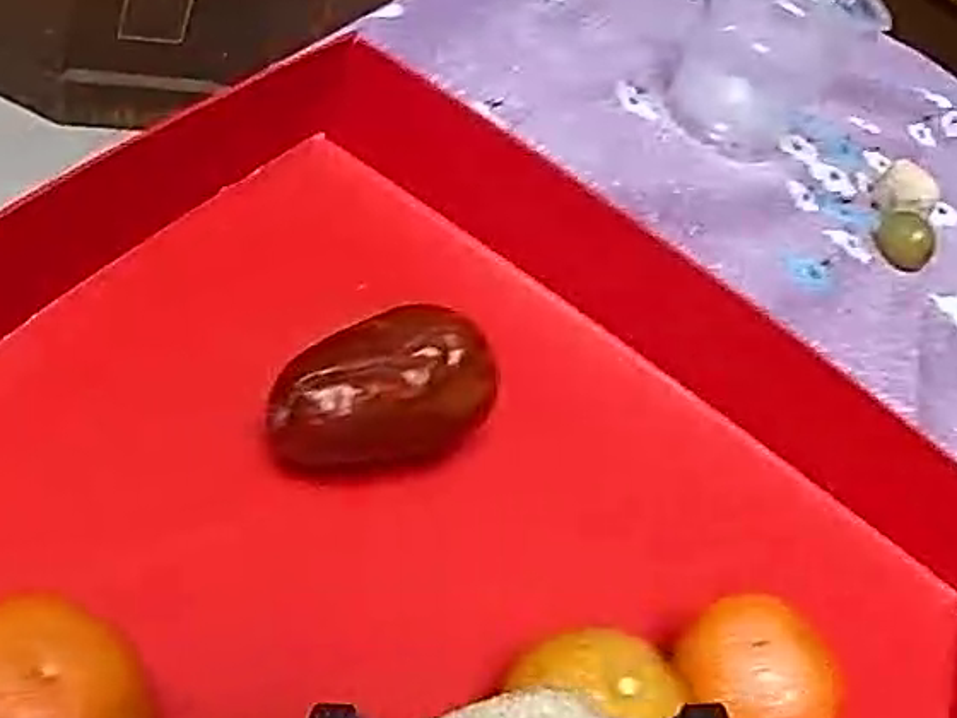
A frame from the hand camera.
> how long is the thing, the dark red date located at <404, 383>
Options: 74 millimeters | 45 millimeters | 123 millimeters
45 millimeters
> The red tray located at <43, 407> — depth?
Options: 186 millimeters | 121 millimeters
186 millimeters
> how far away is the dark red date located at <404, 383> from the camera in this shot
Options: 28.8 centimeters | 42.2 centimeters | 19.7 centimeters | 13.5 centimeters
19.7 centimeters
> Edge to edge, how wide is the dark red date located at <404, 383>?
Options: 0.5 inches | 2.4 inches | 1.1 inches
1.1 inches
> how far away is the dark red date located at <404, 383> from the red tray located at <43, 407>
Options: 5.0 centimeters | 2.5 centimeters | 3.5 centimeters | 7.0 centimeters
7.0 centimeters
